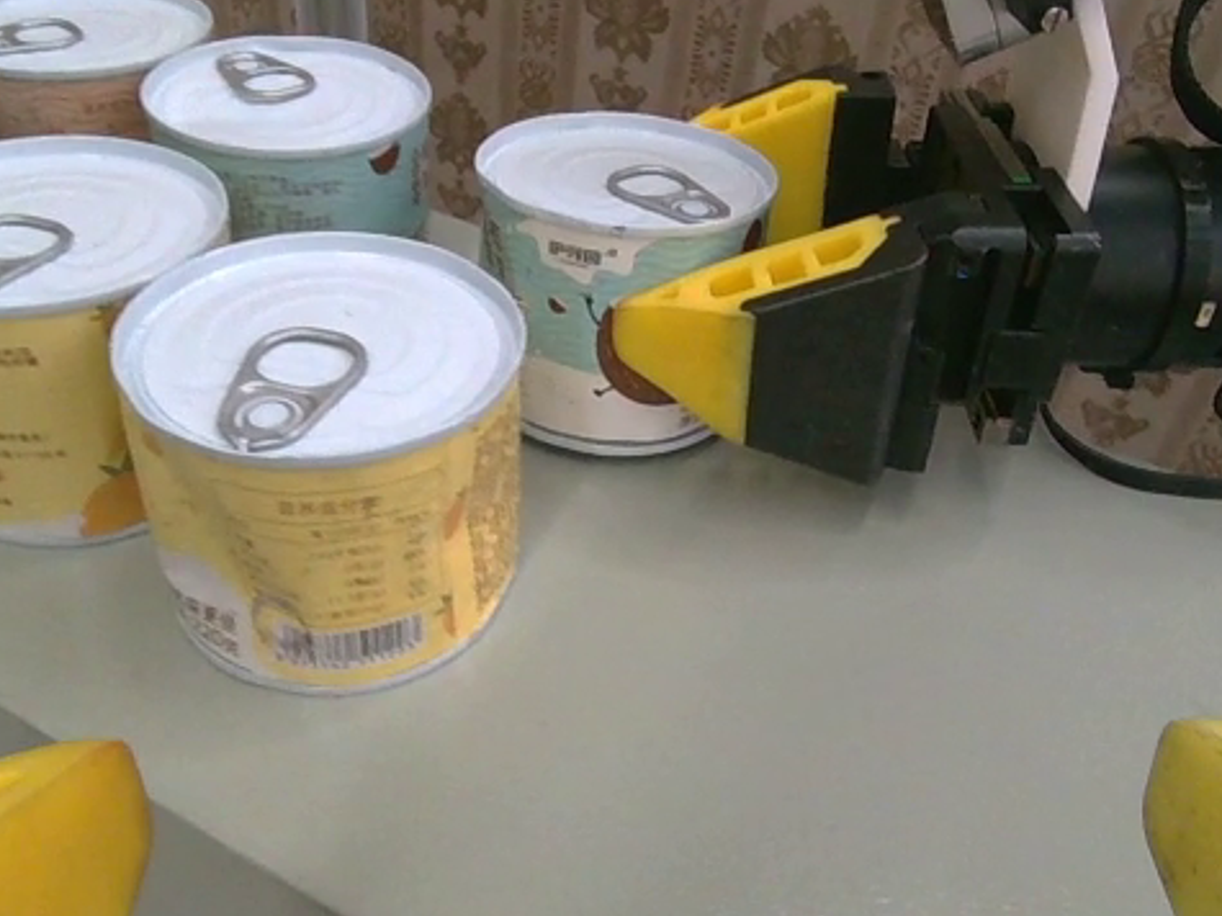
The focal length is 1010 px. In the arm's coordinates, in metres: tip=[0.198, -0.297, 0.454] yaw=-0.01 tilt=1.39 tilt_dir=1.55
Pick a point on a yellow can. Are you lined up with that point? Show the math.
Yellow can: at (317, 379)
Where the gripper would land if it went straight down: below the picture
Gap right in the picture ≈ -0.056 m
Gap up in the picture ≈ 0.093 m
Picture right, in the arm's axes = (cos(yaw), sin(yaw)) = (cos(-0.01), sin(-0.01)) = (1.000, -0.010)
Picture up, in the arm's axes = (-sin(yaw), cos(yaw)) = (0.010, 1.000)
Move = gap right × picture right + gap up × picture up = -0.056 × (1.000, -0.010) + 0.093 × (0.010, 1.000) = (-0.055, 0.094) m
Goal = tip + move = (0.198, -0.297) + (-0.055, 0.094) = (0.143, -0.203) m
Length of the move = √((-0.055)² + 0.094²) = 0.109 m
Lined up (within 0.02 m)? 0.109 ≥ 0.02, so no
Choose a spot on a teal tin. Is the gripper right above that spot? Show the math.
Teal tin: at (312, 127)
Where the gripper would land if it went straight down: below the picture
Gap right in the picture ≈ -0.083 m
Gap up in the picture ≈ 0.198 m
Picture right, in the arm's axes = (cos(yaw), sin(yaw)) = (cos(-0.01), sin(-0.01)) = (1.000, -0.010)
Picture up, in the arm's axes = (-sin(yaw), cos(yaw)) = (0.010, 1.000)
Move = gap right × picture right + gap up × picture up = -0.083 × (1.000, -0.010) + 0.198 × (0.010, 1.000) = (-0.081, 0.199) m
Goal = tip + move = (0.198, -0.297) + (-0.081, 0.199) = (0.117, -0.098) m
Length of the move = √((-0.081)² + 0.199²) = 0.215 m
Lined up (within 0.02 m)? 0.215 ≥ 0.02, so no
